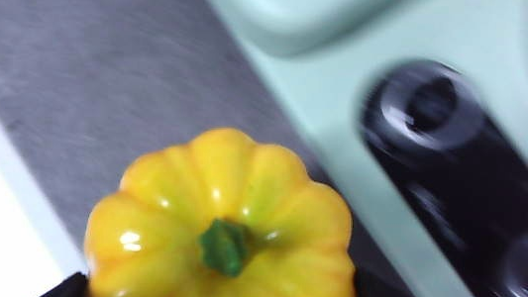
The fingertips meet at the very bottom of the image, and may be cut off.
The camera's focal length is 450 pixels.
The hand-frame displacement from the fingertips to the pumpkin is 0 mm left, 17 mm up and 16 mm back.
